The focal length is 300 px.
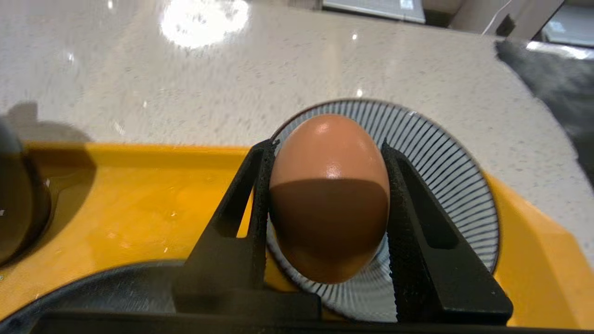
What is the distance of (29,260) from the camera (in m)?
0.153

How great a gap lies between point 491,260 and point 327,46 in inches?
8.53

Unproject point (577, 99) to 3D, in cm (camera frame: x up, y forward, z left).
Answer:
(6.5, 28.2, -26.6)

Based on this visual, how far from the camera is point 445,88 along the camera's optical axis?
0.266m

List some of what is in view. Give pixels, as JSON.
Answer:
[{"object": "smooth pinkish-brown egg", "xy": [329, 194]}]

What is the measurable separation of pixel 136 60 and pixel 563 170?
0.351 metres

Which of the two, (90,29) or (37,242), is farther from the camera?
(90,29)

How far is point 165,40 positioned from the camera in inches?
9.92

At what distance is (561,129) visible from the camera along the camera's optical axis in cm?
25.7

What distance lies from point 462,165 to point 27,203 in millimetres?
209

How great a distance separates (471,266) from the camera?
73mm

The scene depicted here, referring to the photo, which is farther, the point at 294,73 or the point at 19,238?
the point at 294,73

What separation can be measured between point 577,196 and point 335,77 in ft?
0.680

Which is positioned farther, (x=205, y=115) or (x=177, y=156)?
(x=205, y=115)

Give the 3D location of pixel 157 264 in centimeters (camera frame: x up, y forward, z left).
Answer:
(-4.8, 14.7, 7.0)

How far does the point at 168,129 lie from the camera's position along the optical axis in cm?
21.0

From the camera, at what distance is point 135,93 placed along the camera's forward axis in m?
0.222

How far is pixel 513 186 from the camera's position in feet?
0.724
